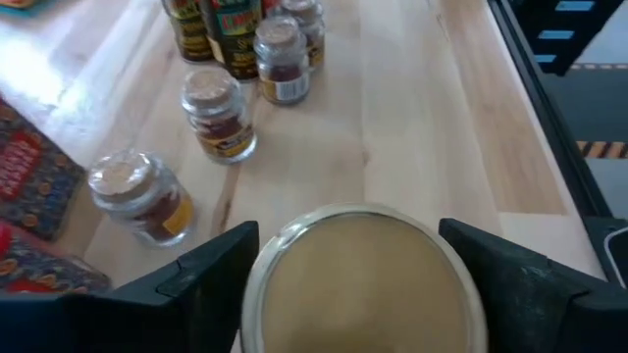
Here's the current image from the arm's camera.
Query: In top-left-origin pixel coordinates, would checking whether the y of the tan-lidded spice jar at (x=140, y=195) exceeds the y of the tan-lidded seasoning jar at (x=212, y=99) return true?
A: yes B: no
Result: A
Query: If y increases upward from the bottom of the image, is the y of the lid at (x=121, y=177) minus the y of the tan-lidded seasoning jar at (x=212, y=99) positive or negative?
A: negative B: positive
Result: A
